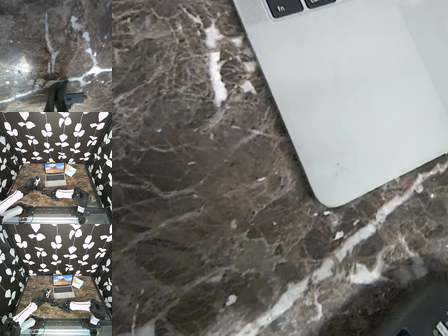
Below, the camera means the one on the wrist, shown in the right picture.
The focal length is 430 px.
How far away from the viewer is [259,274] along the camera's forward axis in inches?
7.98

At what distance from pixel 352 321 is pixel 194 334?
6.9cm

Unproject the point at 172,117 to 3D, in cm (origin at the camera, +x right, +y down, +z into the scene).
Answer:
(-4.6, -2.2, 21.1)

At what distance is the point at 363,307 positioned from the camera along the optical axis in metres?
0.205

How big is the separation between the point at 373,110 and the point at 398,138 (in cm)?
1.9

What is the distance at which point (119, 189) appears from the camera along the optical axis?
0.203m

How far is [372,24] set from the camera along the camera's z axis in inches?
8.98

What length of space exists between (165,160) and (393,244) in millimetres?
113

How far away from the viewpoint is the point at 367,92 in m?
0.221

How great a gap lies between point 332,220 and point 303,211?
0.048ft

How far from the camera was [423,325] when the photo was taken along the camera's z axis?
18.3cm

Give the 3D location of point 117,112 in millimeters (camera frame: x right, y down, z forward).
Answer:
(-68, -24, 209)

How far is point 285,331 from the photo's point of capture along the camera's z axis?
200 mm

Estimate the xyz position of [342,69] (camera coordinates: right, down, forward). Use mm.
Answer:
(33, -49, 222)

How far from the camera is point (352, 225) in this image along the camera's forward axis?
0.211 metres

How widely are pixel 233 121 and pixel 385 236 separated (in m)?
0.091

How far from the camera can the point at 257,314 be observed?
20.0 cm

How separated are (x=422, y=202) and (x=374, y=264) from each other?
0.132 feet
